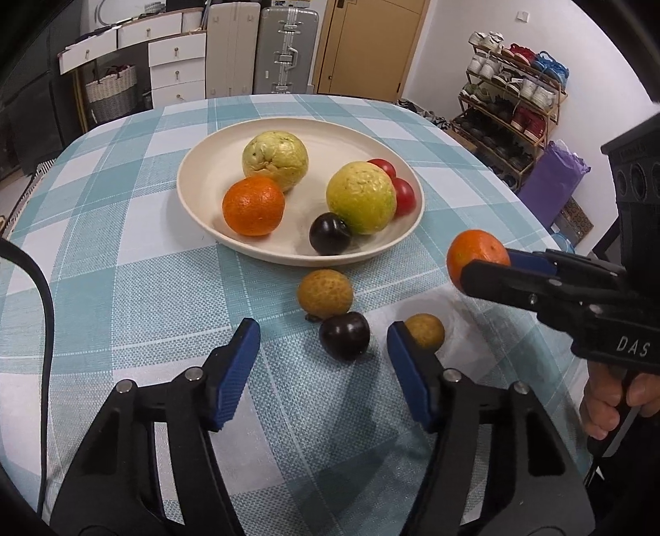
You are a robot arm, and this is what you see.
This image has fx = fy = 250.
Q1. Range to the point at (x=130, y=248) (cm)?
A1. 14.5

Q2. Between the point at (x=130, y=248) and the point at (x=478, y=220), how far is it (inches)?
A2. 12.7

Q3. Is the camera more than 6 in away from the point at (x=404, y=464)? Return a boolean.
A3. False

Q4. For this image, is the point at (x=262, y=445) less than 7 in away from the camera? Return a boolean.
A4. True

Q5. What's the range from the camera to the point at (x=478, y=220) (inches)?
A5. 9.3

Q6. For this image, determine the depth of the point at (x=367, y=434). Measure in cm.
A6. 10.3

